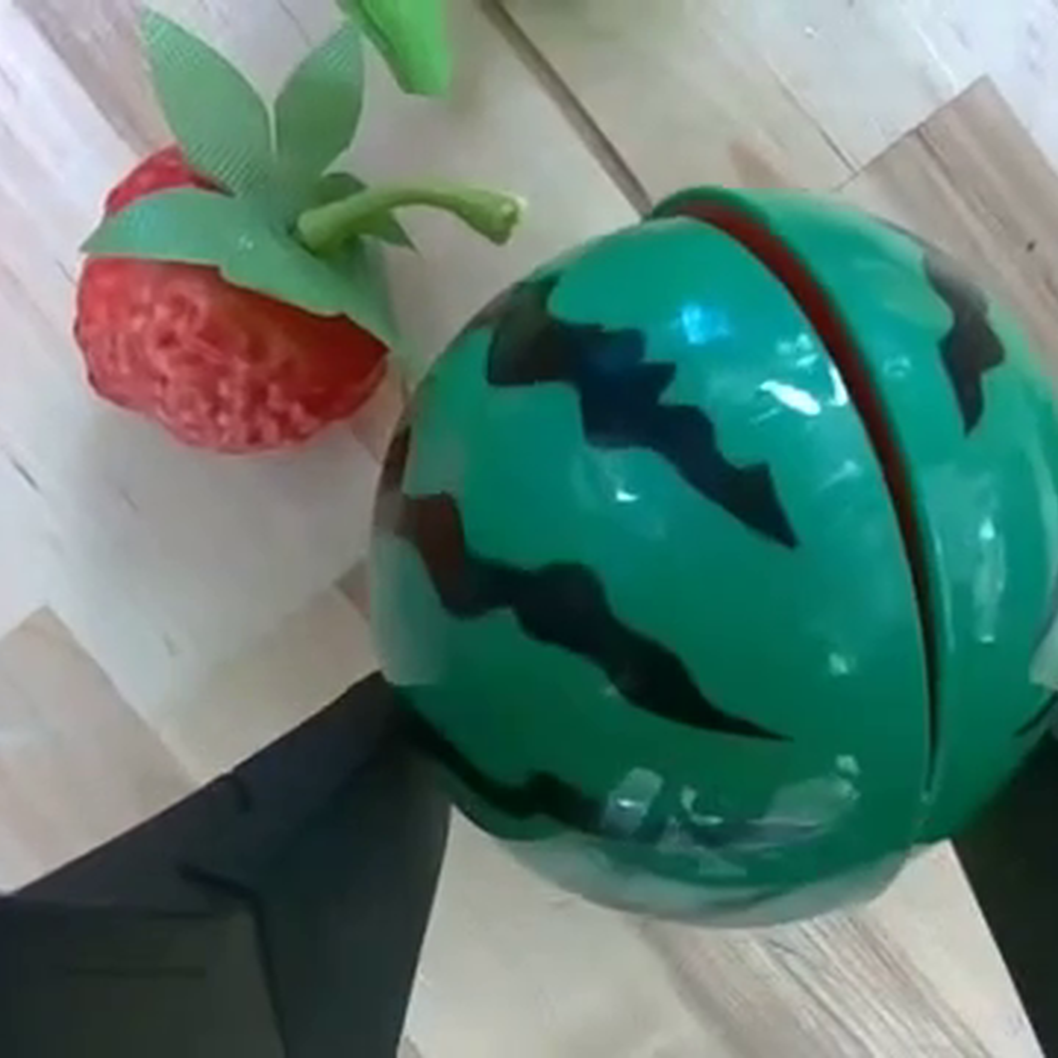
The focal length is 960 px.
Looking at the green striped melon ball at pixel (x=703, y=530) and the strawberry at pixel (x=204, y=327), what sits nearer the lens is the green striped melon ball.
